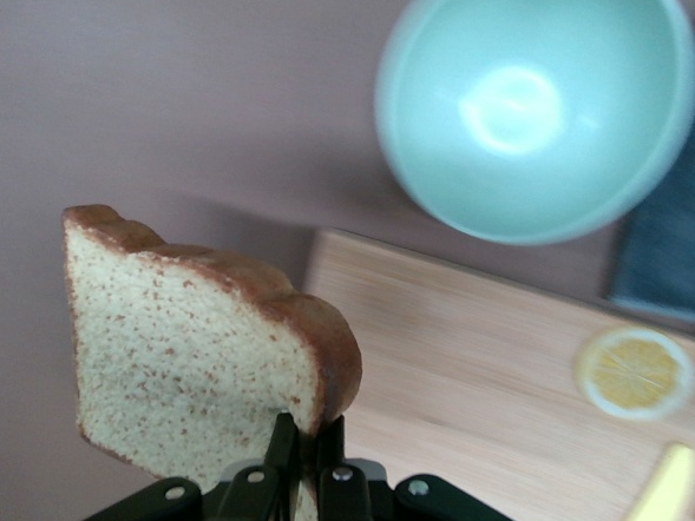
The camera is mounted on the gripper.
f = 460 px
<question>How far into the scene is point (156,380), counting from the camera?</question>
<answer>~0.181 m</answer>
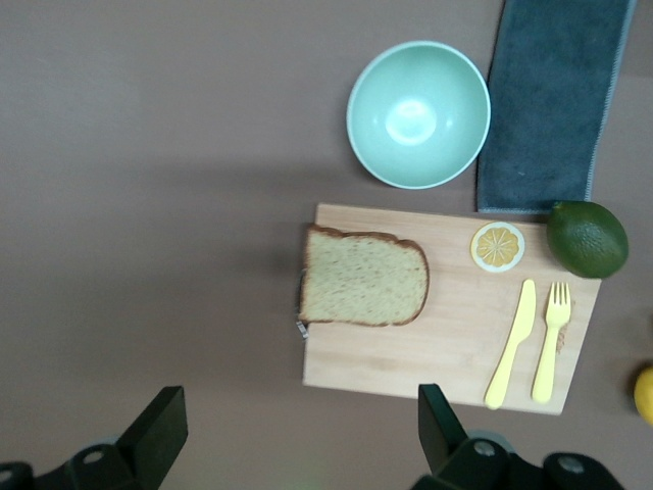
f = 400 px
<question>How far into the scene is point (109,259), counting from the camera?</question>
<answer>~0.490 m</answer>
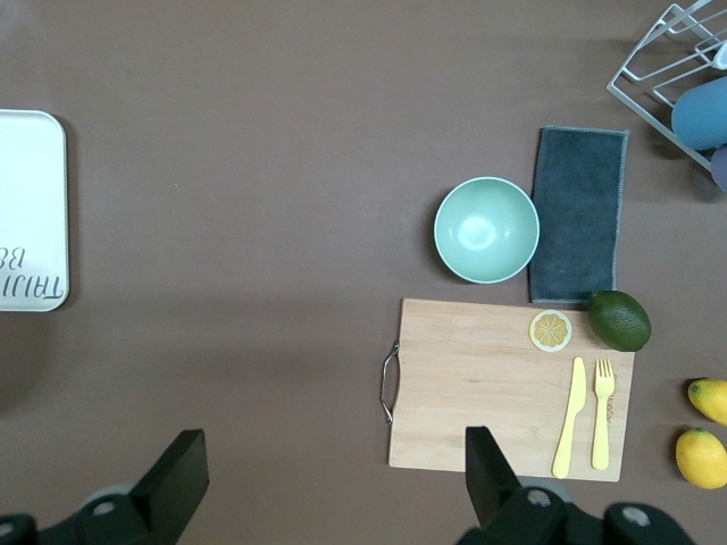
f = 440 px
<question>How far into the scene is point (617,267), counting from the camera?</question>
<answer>~0.601 m</answer>
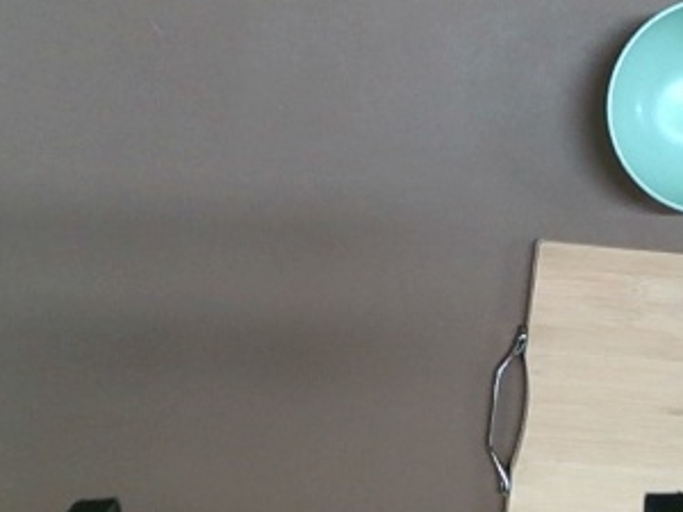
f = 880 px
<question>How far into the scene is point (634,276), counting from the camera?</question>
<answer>~0.566 m</answer>
